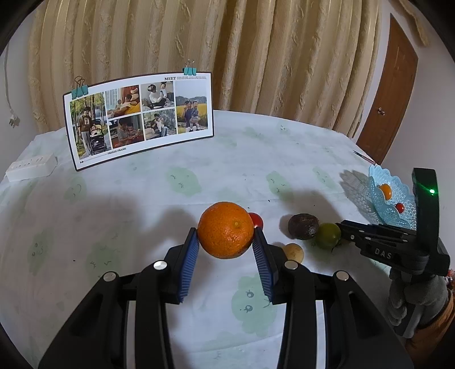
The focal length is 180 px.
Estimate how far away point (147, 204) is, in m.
0.207
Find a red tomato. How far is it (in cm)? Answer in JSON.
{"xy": [258, 218], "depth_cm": 18.9}
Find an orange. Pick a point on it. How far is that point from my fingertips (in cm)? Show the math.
Where the fingertips would meet: at (225, 232), depth ≈ 13.1 cm
Orange: at (225, 227), depth ≈ 10.4 cm
Ahead = object depth - fingertip depth = 10.4 - 13.1 = -2.7 cm
Right of the fingertips ≈ 0.0 cm
Down from the fingertips ≈ -1.1 cm
Distance = √(ahead² + right² + down²) = √((-2.7)² + 0.0² + (-1.1)²) = 2.9 cm
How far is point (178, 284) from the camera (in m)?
0.065
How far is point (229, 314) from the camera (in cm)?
12.7
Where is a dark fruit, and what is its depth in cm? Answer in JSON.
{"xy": [302, 226], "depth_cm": 19.2}
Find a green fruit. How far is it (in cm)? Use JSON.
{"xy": [329, 232], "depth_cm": 18.3}
